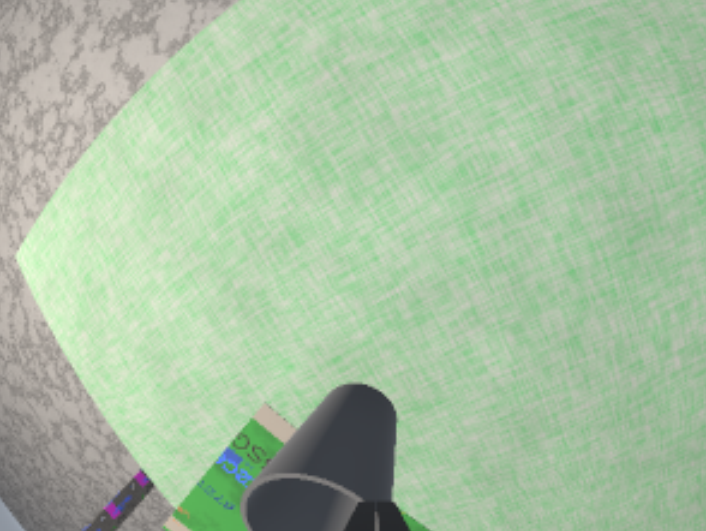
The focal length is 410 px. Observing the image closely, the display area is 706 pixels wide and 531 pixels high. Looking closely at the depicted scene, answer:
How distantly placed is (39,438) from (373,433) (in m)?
2.838

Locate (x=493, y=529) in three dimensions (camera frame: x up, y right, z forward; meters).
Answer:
(-0.212, 0.116, 0.270)

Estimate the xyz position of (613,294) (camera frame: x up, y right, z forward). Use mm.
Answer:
(-12, 161, 218)

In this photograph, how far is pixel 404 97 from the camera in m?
0.227

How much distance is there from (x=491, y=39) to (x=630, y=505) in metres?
0.356

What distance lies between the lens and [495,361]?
24.5 centimetres

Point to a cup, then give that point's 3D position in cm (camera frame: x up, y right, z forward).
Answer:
(334, 460), at (-9.0, -0.9, 17.5)

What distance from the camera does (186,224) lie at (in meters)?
0.276

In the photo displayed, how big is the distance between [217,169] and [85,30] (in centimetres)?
174.0

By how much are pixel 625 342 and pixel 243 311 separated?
0.259m

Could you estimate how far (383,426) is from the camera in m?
0.228

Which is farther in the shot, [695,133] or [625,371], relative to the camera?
[625,371]

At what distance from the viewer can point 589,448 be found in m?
0.239

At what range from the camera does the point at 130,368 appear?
0.319 metres

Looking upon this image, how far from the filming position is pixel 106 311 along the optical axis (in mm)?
312

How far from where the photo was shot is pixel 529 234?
0.225 meters
